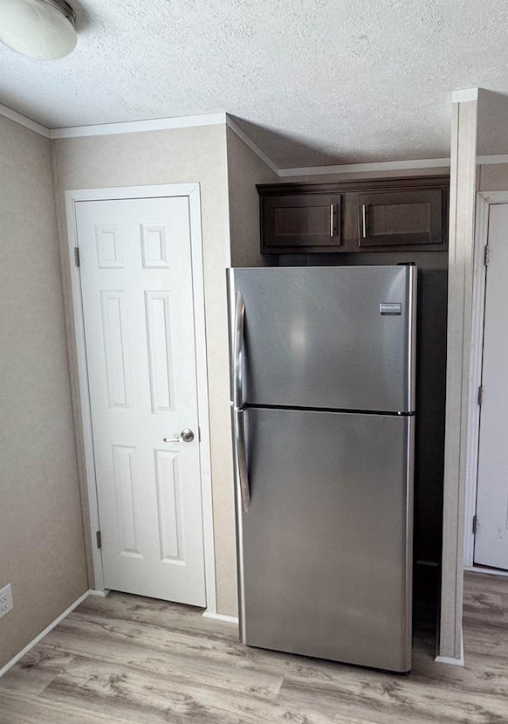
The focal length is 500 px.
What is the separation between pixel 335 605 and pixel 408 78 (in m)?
2.07

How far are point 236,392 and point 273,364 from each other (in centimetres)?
20

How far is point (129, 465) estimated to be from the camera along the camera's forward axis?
8.36ft

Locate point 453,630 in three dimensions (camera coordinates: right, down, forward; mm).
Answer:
(854, 1149, 2151)

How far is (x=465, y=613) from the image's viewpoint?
253 centimetres

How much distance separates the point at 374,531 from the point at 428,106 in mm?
1746

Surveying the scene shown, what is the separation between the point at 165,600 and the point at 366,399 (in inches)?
62.3

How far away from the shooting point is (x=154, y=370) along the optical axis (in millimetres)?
2429

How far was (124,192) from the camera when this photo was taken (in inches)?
90.6

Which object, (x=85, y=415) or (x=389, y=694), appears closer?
(x=389, y=694)

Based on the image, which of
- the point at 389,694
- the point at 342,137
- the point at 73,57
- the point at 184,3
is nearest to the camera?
the point at 184,3

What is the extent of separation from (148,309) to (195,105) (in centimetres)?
91

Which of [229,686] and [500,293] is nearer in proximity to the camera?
[229,686]

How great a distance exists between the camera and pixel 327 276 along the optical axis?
192 centimetres

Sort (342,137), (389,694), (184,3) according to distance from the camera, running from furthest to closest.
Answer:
1. (342,137)
2. (389,694)
3. (184,3)

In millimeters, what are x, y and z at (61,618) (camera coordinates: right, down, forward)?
(-953, 1270, 2502)

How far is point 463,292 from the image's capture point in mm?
1952

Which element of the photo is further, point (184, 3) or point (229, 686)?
point (229, 686)

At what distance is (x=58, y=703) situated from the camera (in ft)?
6.61

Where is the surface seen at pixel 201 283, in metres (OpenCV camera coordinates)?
(-0.24, -0.36, 2.28)

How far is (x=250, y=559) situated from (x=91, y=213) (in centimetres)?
174

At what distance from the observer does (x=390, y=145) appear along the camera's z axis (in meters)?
2.60

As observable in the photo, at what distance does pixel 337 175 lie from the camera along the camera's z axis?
2997 millimetres
